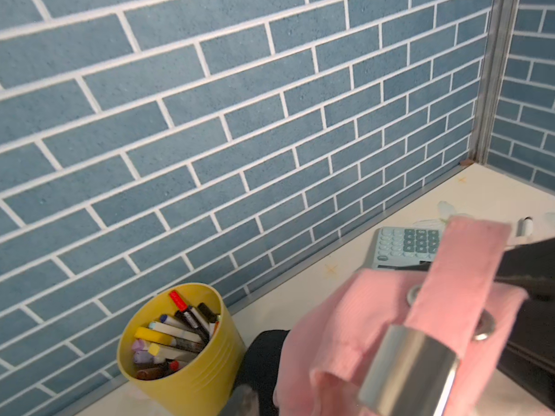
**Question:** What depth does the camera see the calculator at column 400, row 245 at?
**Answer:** About 20.8 in from the camera.

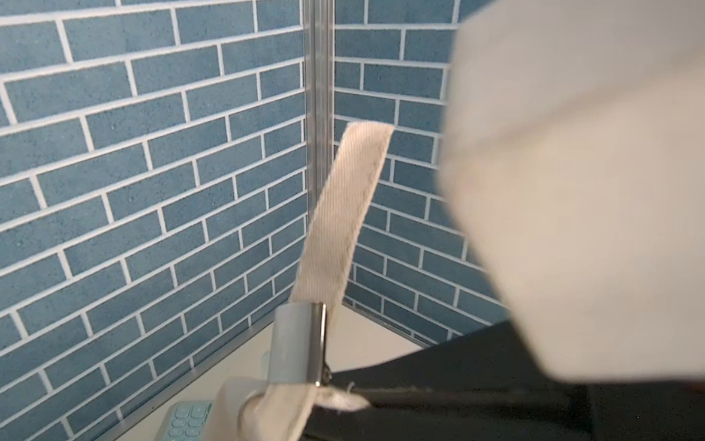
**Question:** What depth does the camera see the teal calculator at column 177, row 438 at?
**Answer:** About 18.2 in from the camera.

